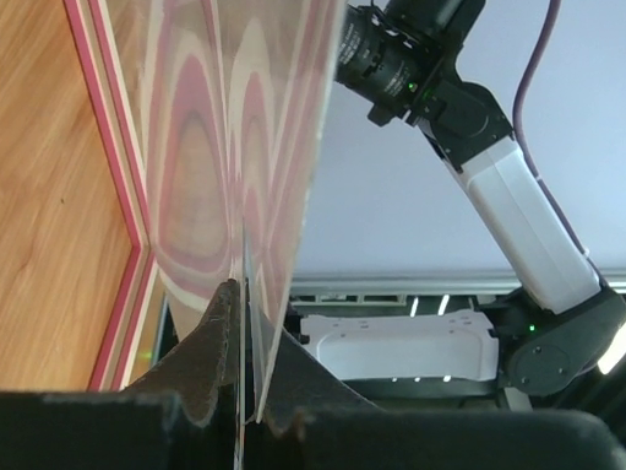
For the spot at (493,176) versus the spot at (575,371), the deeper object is the spot at (575,371).
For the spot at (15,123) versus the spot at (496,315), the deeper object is the spot at (496,315).
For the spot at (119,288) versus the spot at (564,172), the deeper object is the spot at (564,172).
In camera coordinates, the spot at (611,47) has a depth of 674 millimeters.
